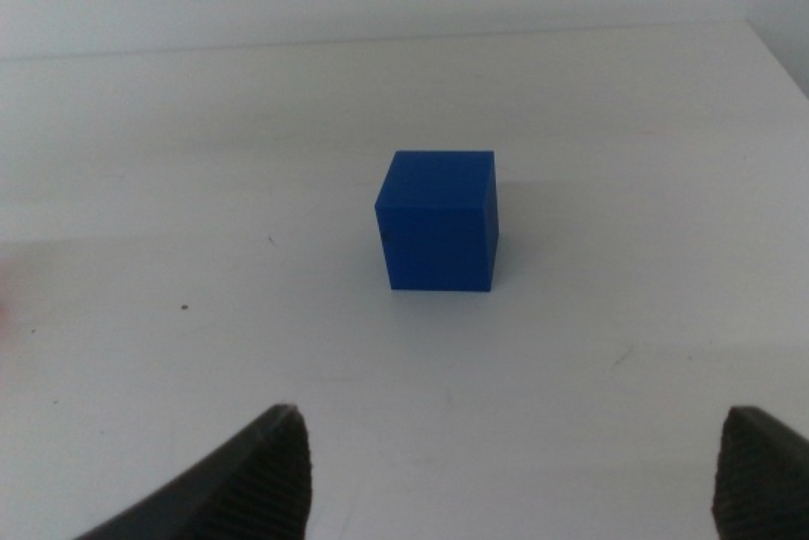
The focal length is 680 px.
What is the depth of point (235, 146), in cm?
47.4
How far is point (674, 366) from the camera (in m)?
0.288
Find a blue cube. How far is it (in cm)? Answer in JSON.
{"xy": [436, 221], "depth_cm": 31.1}
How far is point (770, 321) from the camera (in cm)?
30.4
